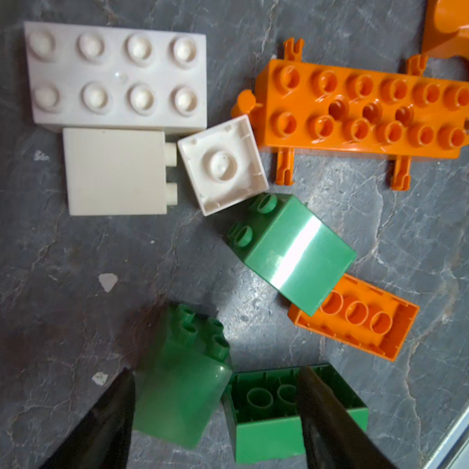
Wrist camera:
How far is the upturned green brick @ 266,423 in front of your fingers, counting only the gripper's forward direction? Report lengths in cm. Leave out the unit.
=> 0.6
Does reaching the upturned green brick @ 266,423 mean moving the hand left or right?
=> right
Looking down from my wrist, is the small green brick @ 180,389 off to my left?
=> yes
